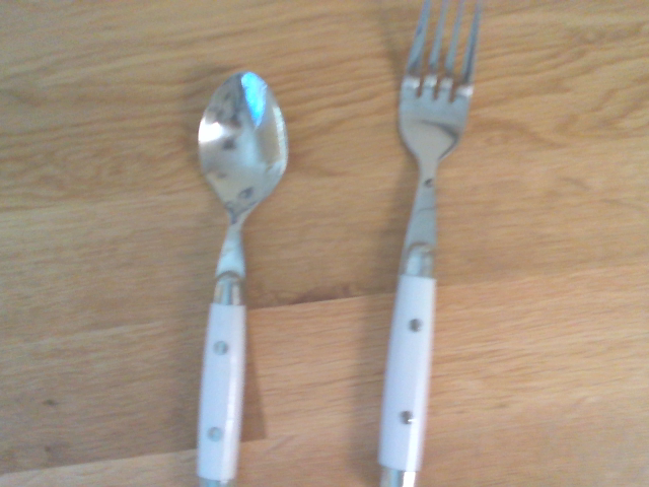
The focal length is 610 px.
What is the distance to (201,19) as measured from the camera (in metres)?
0.252

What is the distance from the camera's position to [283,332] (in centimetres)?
24.4

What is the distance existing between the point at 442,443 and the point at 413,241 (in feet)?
0.266

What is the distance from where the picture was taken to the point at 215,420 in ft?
0.737

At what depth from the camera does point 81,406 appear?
0.787ft

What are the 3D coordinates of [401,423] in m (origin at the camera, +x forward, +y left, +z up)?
(0.222, -0.027, -0.067)

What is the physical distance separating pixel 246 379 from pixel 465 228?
106 mm

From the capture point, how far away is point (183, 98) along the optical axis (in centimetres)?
25.0

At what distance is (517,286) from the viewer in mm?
249

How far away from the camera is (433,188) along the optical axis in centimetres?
24.3

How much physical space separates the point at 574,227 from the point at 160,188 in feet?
0.550

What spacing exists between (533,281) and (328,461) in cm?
10.8

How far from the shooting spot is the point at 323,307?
0.804 feet

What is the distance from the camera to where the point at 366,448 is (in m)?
0.242

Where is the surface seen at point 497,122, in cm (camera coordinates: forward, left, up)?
(25.3, -7.0, 4.7)

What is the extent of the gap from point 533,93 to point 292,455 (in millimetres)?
175

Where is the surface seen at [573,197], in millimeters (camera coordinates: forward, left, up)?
(252, -101, 16)

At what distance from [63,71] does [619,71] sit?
0.227 meters
